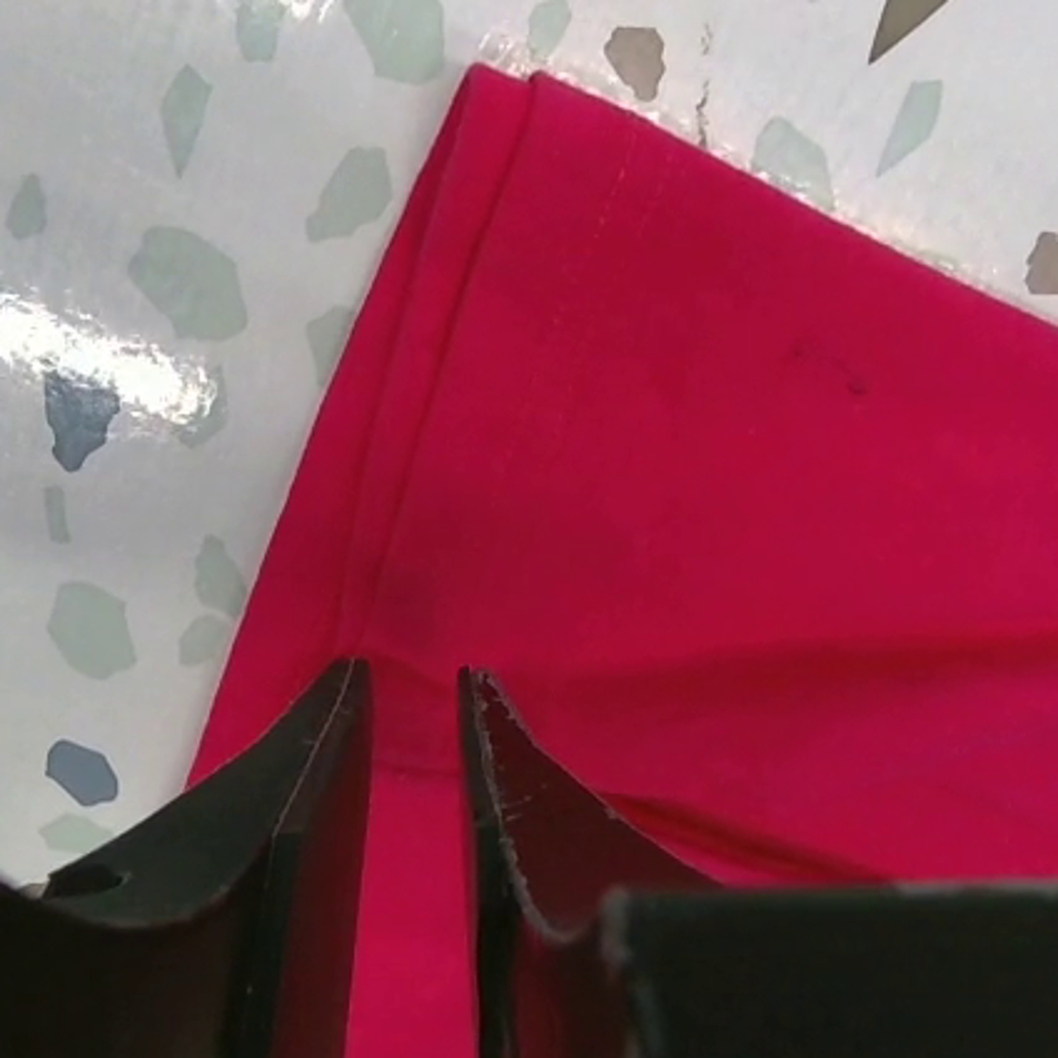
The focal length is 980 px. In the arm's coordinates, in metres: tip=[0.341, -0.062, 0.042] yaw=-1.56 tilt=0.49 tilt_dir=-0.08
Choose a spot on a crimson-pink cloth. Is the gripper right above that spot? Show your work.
Crimson-pink cloth: at (857, 570)
Going straight down, the gripper lands at: (410, 606)
Offset right in the picture ~ 0.080 m
Offset up in the picture ~ 0.007 m
Picture right, in the arm's axes = (cos(yaw), sin(yaw)) = (cos(-1.56), sin(-1.56)) = (0.011, -1.000)
Picture up, in the arm's axes = (-sin(yaw), cos(yaw)) = (1.000, 0.011)
Move = offset right * picture right + offset up * picture up = 0.080 * (0.011, -1.000) + 0.007 * (1.000, 0.011) = (0.008, -0.080) m
New position = tip + move = (0.341, -0.062) + (0.008, -0.080) = (0.349, -0.142) m
Length of the move = sqrt(0.008**2 + (-0.080)**2) = 0.080 m
Lined up (within 0.02 m)? 0.080 >= 0.02, so no
